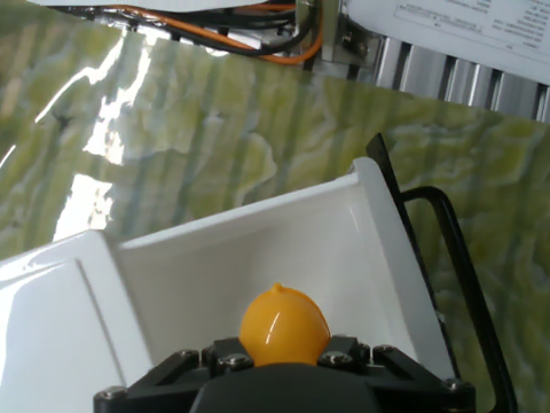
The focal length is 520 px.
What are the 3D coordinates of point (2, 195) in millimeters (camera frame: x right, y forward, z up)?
(-233, 457, 9)

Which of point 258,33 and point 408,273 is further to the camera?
point 258,33

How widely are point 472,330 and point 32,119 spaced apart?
16.27 inches

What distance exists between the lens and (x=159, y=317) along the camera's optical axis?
1.041 ft

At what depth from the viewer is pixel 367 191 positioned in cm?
25.0

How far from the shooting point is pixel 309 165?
0.441m

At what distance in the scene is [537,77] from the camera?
1.416 ft

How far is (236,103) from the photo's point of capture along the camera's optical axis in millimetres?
450

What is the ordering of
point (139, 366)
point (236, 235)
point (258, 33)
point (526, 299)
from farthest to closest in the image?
point (258, 33) > point (526, 299) > point (236, 235) > point (139, 366)

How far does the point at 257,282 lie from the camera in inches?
13.05

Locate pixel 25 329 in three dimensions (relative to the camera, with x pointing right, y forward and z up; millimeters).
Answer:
(-113, 241, -56)

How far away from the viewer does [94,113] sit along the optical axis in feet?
1.503

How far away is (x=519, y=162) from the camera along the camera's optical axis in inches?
16.79

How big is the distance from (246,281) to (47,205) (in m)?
0.221

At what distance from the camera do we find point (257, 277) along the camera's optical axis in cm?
33.1

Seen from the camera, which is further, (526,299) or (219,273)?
(526,299)

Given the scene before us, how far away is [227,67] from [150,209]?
14.0 centimetres

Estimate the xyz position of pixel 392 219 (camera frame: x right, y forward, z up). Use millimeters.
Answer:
(57, 248, -6)

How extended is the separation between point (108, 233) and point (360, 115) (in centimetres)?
26.0

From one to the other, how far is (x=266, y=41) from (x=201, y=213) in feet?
0.524

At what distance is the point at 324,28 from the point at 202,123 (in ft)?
0.443

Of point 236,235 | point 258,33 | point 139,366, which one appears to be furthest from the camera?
point 258,33

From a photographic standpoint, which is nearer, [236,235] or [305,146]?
[236,235]
